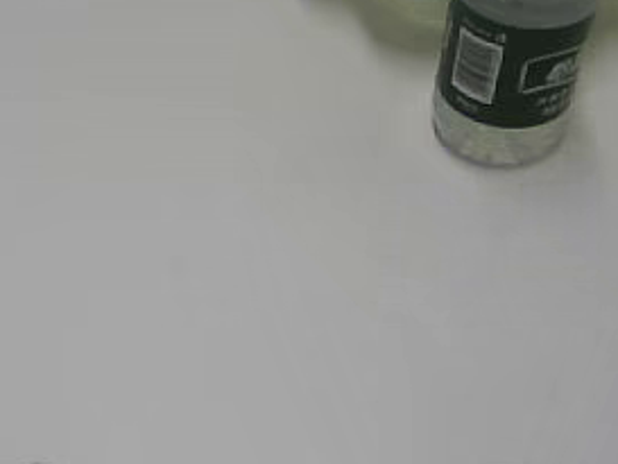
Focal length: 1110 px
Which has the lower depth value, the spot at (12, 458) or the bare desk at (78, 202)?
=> The spot at (12, 458) is closer to the camera.
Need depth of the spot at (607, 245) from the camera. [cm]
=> That's 46.5 cm.
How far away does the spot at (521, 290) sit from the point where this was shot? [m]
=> That's 0.446 m.
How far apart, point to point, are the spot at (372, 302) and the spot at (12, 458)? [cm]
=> The distance is about 14.9 cm.
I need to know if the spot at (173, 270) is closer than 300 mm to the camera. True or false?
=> false
